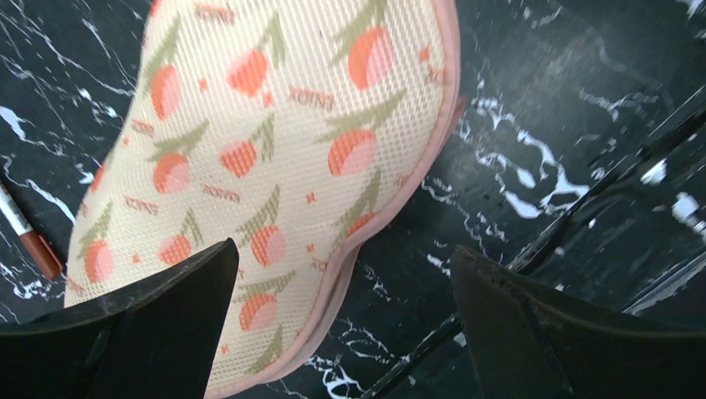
Which half of the photo would a careless crop have to discard to lose the reddish pen at x=37, y=247, left or right?
=> left
If the gripper must move toward the reddish pen at x=37, y=247, should it shift left or right in this view?
=> left
